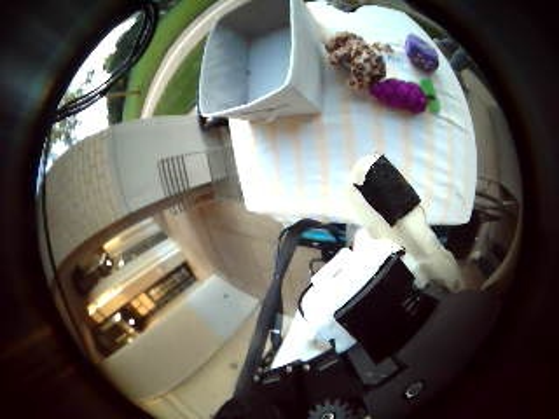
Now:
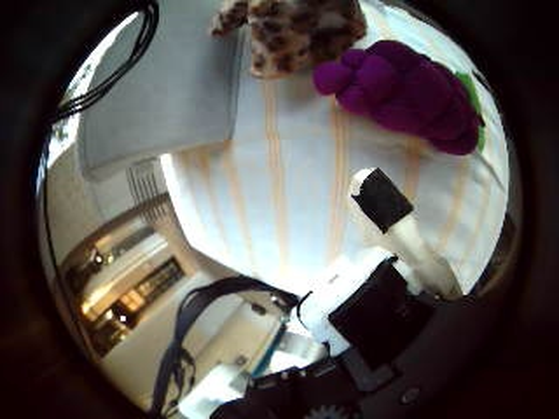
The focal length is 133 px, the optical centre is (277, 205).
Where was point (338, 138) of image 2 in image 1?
[375, 114]
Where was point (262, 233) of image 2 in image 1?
[337, 167]
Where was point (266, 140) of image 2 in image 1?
[343, 114]
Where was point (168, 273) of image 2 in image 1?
[180, 278]
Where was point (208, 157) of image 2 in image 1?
[299, 125]
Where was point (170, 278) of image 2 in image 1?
[182, 283]
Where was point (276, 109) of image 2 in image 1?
[348, 101]
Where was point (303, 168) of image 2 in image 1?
[362, 126]
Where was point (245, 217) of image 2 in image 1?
[325, 159]
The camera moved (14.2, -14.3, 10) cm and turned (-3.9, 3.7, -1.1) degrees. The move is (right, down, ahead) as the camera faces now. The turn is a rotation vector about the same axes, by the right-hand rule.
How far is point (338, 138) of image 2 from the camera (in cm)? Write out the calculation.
In image 1: (375, 114)
Lens distortion: too large to triangulate
Depth: about 9.6 cm
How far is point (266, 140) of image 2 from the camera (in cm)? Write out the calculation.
In image 1: (343, 114)
Lens distortion: too large to triangulate
Depth: about 12.7 cm
